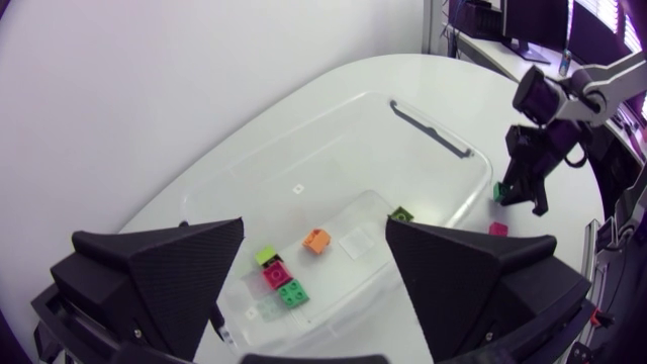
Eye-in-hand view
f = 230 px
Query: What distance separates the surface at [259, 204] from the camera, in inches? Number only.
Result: 10.4
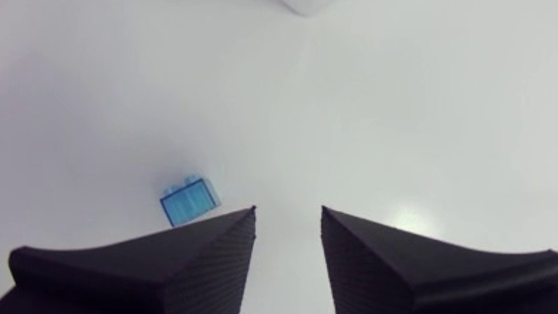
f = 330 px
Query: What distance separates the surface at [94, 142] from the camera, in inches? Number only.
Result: 8.8
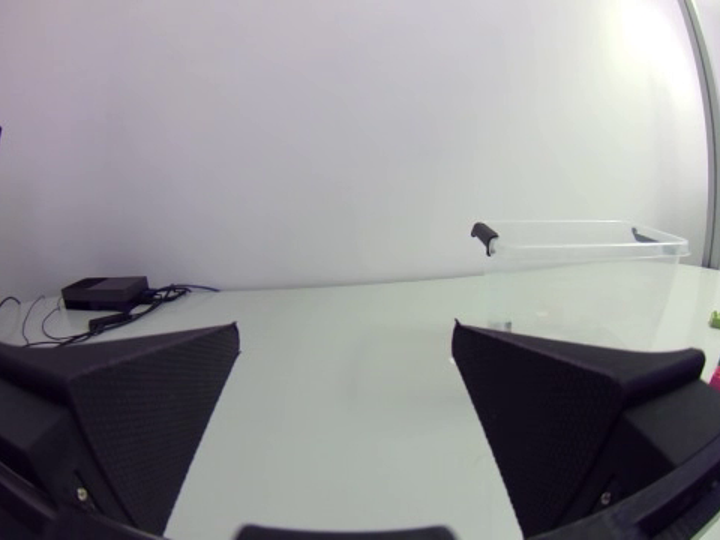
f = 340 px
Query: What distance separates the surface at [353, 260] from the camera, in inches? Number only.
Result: 31.4
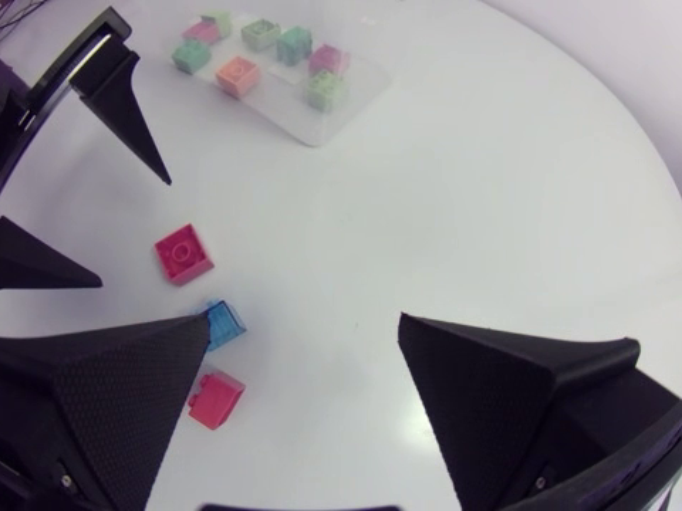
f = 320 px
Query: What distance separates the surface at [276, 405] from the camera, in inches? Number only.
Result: 7.9
